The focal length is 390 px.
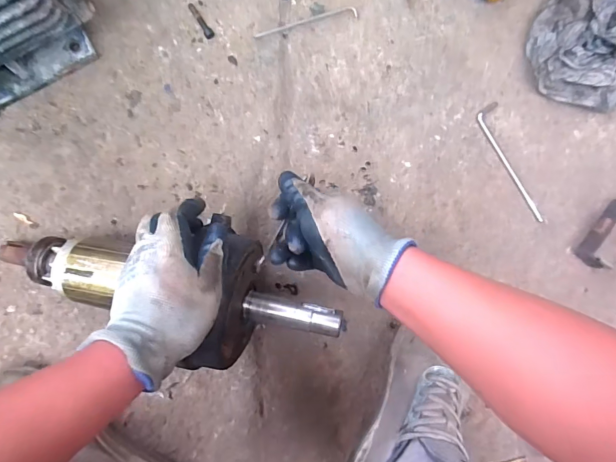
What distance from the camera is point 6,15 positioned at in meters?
0.376

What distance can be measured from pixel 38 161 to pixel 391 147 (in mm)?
473

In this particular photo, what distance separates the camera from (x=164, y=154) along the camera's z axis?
1.711 ft

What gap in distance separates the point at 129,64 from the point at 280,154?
22.7 cm

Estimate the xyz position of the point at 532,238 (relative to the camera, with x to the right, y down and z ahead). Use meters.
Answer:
(0.338, 0.011, 0.592)

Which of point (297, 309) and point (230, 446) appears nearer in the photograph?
point (297, 309)

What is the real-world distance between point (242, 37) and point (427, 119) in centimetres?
27.7

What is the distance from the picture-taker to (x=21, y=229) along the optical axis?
0.509 meters

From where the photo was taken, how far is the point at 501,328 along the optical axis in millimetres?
284

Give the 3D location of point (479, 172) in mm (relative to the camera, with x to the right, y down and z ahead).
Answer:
(250, -85, 574)

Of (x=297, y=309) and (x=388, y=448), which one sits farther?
(x=388, y=448)

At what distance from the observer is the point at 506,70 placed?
57.1cm

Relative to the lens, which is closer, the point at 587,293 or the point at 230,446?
the point at 230,446

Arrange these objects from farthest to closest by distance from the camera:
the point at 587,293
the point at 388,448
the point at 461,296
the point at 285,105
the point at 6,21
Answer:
1. the point at 587,293
2. the point at 285,105
3. the point at 388,448
4. the point at 6,21
5. the point at 461,296

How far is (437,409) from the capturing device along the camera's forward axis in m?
0.473

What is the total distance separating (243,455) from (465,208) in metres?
0.480

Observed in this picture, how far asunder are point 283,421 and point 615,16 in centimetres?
71.5

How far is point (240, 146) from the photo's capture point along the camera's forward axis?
526 mm

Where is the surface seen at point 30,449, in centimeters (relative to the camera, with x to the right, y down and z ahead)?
(-17.4, 13.7, 24.3)

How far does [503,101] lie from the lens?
22.51 inches

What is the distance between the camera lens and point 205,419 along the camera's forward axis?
0.552 m

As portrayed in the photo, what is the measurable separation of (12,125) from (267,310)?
0.411 m

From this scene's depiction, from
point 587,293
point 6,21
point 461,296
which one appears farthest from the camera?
point 587,293
